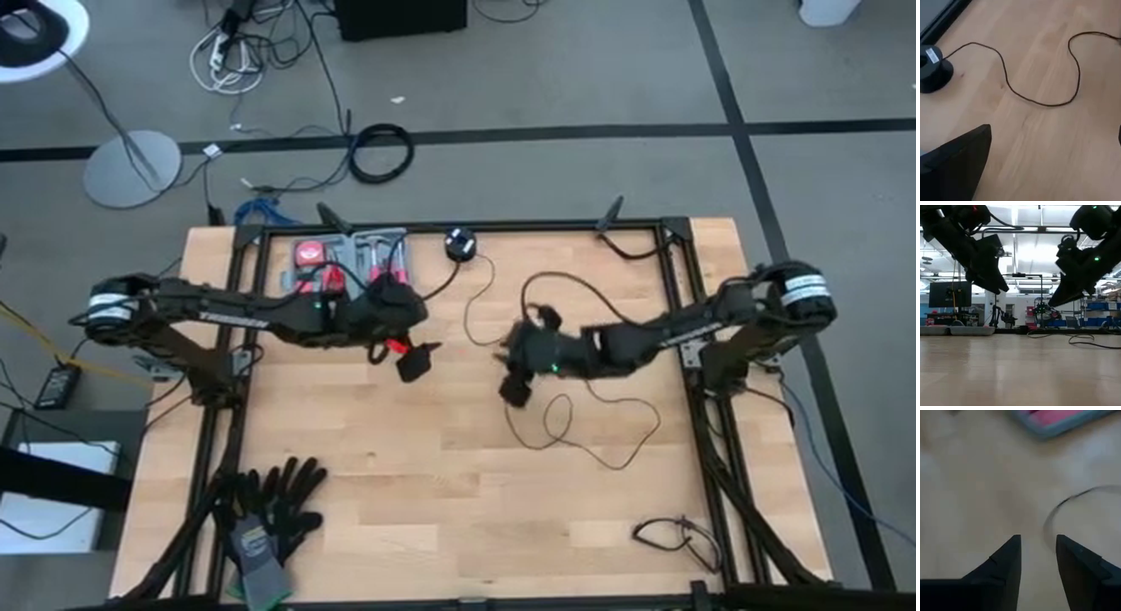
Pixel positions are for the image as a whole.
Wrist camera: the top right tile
By how much should the gripper move forward to bring its tips level with the round black puck near 925,68?
A) 76 millimetres
B) 230 millimetres
C) 110 millimetres
D) 159 millimetres
D
Given the wrist camera frame, should the end effector be moved up or down to point directly at the round black puck near 925,68?
A) down
B) up
B
My fingers vs the round black puck near 925,68: how far apart, left to right?
A) 172 millimetres right
B) 172 millimetres left
B
